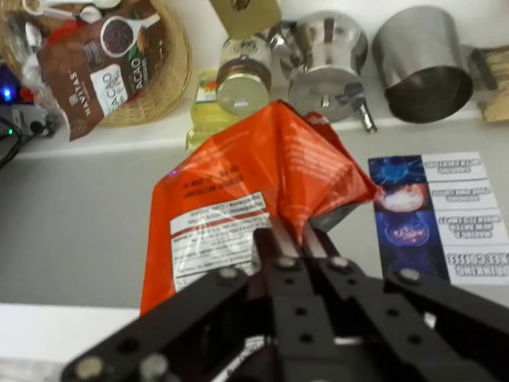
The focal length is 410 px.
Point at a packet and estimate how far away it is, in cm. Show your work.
Location: (100, 64)
Opposite edges: (89, 24), (126, 100)
Span in pixels = √((126 − 89)² + (100 − 24)²) = 85 px
Real span ≈ 11.2 cm
Distance = focal length × real span ÷ span in pixels = 410 × 11.2 ÷ 85 = 54.0 cm
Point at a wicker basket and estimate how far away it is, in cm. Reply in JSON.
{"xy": [159, 98], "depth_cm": 66.2}
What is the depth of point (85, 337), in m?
0.288
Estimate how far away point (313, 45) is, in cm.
51.2
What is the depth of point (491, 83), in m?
0.514
